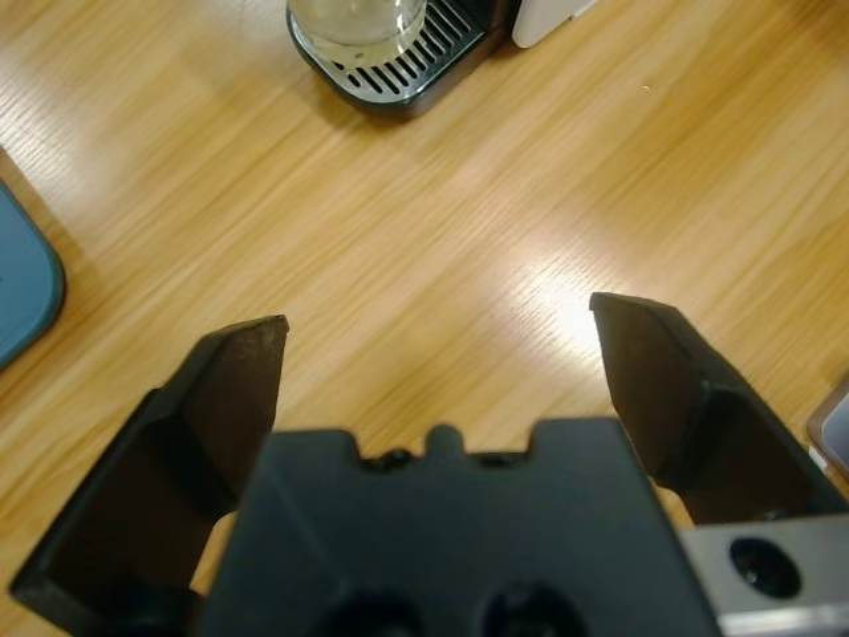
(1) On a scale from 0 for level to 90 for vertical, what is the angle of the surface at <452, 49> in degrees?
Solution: 2
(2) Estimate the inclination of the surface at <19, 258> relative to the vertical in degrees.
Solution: 82
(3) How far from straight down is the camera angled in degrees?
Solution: 5
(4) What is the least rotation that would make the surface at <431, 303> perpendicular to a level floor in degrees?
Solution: 90
